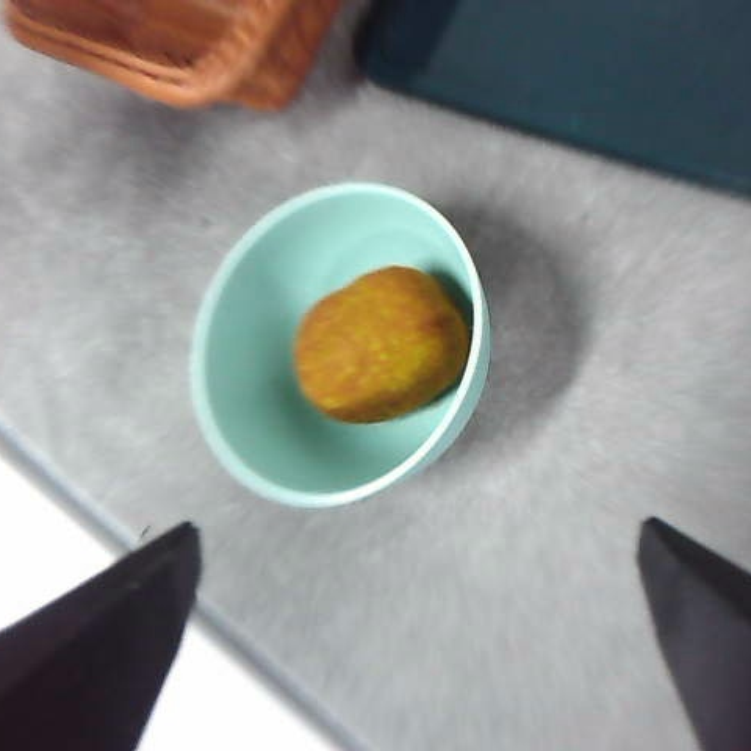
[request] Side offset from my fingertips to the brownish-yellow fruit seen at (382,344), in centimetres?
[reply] Left 1.4 cm.
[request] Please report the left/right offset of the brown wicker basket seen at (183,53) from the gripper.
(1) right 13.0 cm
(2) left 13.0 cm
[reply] 2
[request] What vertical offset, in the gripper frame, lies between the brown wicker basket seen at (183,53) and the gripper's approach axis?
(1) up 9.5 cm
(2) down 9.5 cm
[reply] 1
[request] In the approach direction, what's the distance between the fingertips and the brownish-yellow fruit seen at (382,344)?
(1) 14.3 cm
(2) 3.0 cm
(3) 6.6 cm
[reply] 1
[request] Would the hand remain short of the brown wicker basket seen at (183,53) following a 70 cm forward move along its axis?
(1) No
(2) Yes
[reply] 1
